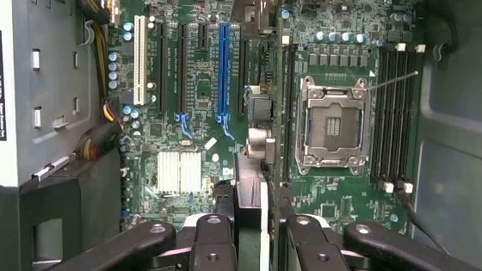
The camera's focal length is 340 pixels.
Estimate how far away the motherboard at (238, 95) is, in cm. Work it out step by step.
Physical size ≈ 31.8 cm
Edge pixels: (110, 94), (418, 98)
Size in the image = √((418 − 110)² + (98 − 94)²) = 308 px
Distance from the camera = focal length × physical size / size in the image = 340 × 31.8 / 308 = 35.1 cm
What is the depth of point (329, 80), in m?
0.348
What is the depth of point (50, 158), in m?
0.241
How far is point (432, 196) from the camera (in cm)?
33.2
